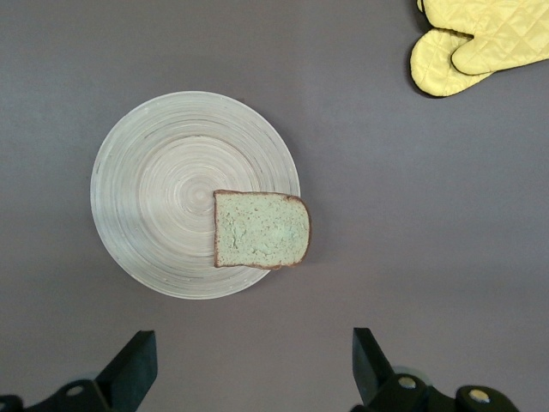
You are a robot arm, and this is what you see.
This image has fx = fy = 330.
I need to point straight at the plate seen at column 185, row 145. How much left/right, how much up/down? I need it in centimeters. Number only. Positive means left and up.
(+12.6, +12.8)
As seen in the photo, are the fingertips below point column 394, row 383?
no
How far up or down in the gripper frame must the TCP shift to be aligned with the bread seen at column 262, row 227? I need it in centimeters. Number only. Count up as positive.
+1.0
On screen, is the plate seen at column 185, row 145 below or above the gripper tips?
above
